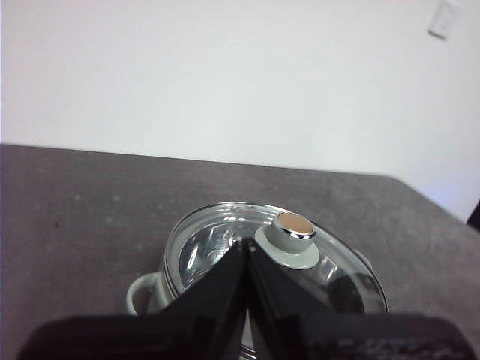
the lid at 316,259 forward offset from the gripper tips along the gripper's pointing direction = 16.9 cm.
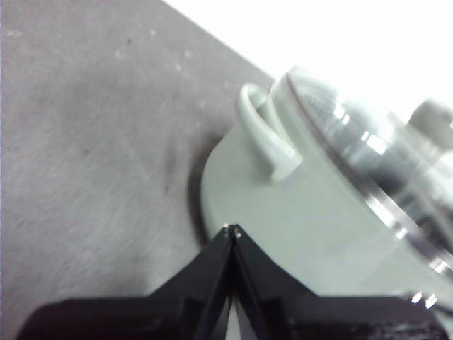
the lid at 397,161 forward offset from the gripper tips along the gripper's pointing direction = 16.3 cm.
